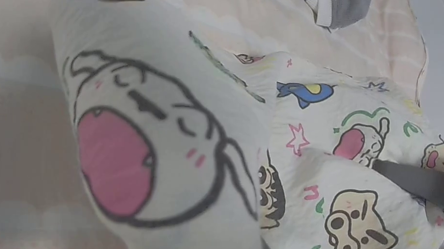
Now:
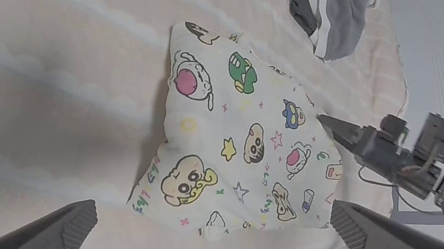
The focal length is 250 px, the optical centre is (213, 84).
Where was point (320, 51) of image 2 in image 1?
[323, 19]
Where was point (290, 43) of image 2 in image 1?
[279, 14]
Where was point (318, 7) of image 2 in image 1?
out of view
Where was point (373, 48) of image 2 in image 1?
[382, 3]
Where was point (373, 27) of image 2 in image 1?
out of view
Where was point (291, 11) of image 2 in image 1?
out of view
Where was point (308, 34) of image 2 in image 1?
out of view
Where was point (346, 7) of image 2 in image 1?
out of view
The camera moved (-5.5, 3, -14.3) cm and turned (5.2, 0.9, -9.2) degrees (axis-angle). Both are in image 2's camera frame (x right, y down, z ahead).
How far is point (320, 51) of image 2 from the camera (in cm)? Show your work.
Match in image 1: (323, 19)
Lens distortion: too large to triangulate
Depth by eye ~ 50.8 cm
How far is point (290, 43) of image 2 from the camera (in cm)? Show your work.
Match in image 1: (279, 14)
Lens distortion: small
Corrected for the turn = (279, 14) rotated by (-5.2, -0.9, 9.2) degrees = (282, 49)
Parallax in x = 282 - 290 = -8 px, too small to triangulate
Depth by eye ~ 44.4 cm
